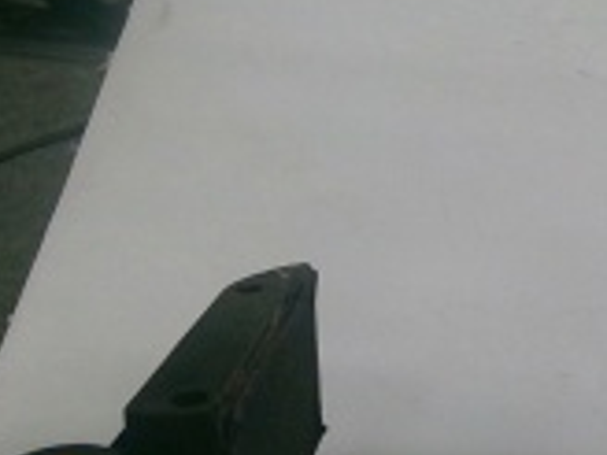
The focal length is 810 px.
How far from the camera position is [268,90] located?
0.659 ft

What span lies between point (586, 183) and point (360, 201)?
0.170 ft

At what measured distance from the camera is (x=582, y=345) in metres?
0.14

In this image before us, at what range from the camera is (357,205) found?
17.2 cm

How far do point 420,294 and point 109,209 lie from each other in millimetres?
66

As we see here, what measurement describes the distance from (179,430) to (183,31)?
0.17m

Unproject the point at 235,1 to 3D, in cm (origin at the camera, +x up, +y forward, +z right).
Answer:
(6.1, 22.9, -1.7)

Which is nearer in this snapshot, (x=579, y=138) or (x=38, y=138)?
(x=579, y=138)

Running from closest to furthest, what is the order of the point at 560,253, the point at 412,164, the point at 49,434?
the point at 49,434 < the point at 560,253 < the point at 412,164

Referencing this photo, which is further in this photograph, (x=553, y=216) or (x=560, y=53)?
(x=560, y=53)

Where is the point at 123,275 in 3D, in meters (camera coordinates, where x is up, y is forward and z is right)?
(-0.009, 0.160, -0.033)

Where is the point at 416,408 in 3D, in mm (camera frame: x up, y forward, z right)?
(-31, 136, 20)

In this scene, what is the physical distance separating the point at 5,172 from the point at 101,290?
3.565ft

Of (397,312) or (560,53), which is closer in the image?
(397,312)

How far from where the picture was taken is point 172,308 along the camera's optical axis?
0.15m

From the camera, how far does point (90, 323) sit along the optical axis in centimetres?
15.3

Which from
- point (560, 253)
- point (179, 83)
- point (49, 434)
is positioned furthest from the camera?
point (179, 83)

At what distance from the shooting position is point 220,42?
0.707 feet

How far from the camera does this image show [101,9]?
140.7cm

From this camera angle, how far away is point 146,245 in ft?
0.54

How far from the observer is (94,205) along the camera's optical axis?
17.4 centimetres

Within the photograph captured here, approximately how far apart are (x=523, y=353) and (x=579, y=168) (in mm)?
57
